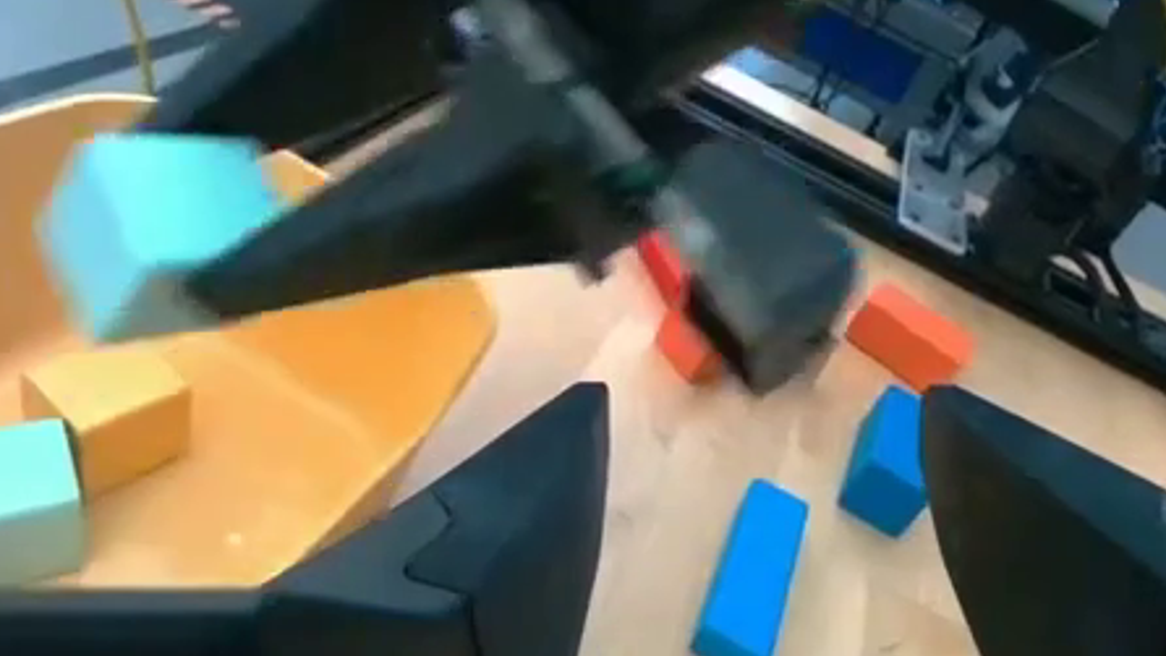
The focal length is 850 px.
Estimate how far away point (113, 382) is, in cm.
23.4
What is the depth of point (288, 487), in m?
0.264
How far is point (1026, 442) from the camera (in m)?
0.086
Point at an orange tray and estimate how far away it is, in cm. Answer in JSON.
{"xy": [328, 382], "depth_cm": 29.0}
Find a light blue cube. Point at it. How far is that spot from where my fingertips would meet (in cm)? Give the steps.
Where the fingertips would meet: at (765, 437), depth ≈ 11.0 cm
Light blue cube: at (166, 197), depth ≈ 15.6 cm
Forward = object depth - fingertip depth = 15.6 - 11.0 = 4.6 cm
Right of the fingertips ≈ -10.6 cm
Down from the fingertips ≈ -3.6 cm
Straight-line distance = sqrt(forward^2 + right^2 + down^2) = sqrt(4.6^2 + (-10.6)^2 + (-3.6)^2) = 12.1 cm
